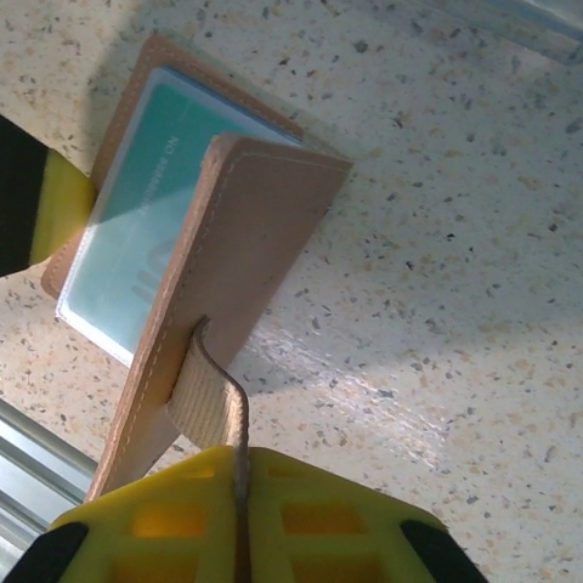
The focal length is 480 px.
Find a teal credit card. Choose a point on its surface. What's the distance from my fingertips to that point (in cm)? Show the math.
Where the fingertips would meet: pixel (242, 473), depth ≈ 9.3 cm
Teal credit card: pixel (120, 261), depth ≈ 16.3 cm
Forward = object depth − fingertip depth = 16.3 − 9.3 = 7.0 cm
Right of the fingertips ≈ -4.0 cm
Down from the fingertips ≈ -4.6 cm
Distance = √(forward² + right² + down²) = √(7.0² + (-4.0)² + (-4.6)²) = 9.3 cm
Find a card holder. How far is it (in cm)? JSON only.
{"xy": [264, 194], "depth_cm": 9.7}
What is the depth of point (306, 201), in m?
0.13
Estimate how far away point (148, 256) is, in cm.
15.9
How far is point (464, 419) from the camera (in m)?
0.16
